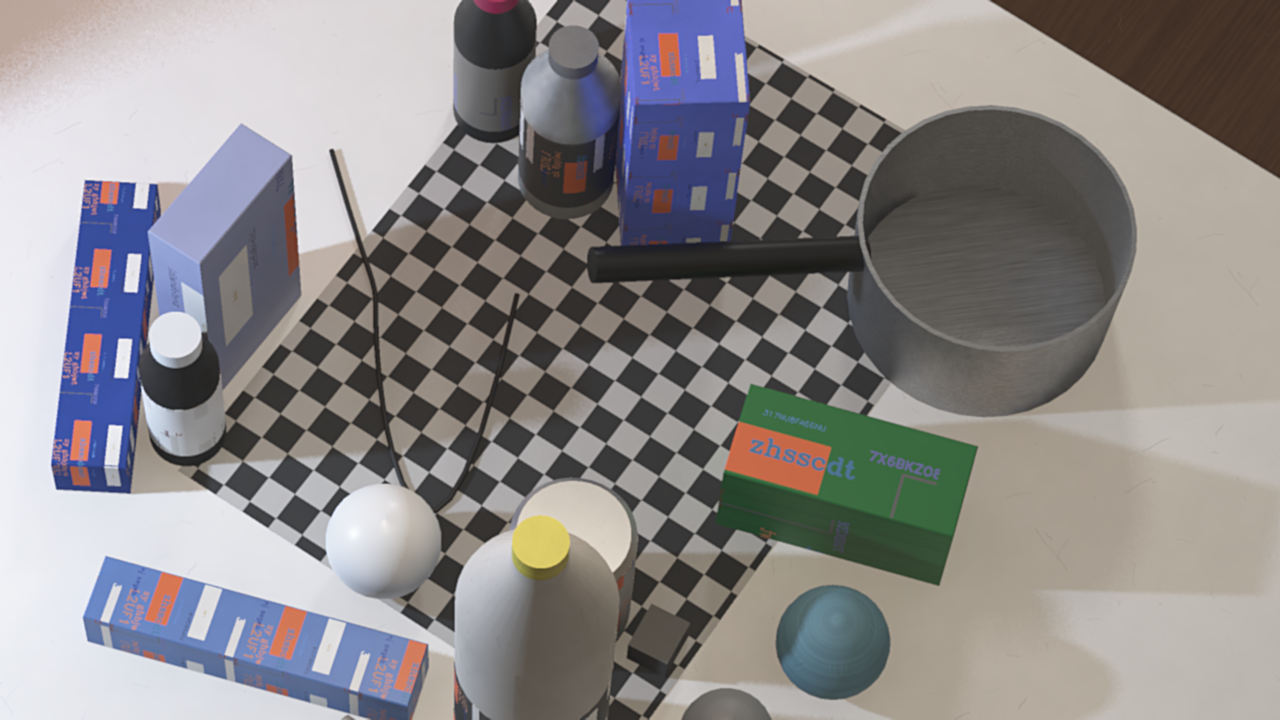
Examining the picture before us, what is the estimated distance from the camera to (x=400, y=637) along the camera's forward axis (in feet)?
7.465

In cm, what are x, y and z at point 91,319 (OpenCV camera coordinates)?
(-33.3, -2.5, 236.0)

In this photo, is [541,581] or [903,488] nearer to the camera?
[541,581]

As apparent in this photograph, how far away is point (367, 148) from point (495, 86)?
10.7 centimetres

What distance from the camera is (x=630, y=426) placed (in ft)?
7.828

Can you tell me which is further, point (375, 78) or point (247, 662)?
point (375, 78)

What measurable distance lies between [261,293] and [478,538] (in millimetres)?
198

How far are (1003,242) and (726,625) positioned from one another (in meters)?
0.317

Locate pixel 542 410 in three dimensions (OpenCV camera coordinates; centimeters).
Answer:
(-6.0, 3.1, 238.8)

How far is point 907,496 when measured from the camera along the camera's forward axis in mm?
2291

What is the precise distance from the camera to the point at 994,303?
2432 mm

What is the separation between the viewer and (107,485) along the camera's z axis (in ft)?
7.677

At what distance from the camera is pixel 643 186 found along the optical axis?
2359 mm

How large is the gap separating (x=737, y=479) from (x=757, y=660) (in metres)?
0.112

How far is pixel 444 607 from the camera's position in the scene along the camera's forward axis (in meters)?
2.326

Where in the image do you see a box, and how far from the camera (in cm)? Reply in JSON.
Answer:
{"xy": [255, 642], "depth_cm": 227.0}

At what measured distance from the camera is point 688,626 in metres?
2.305
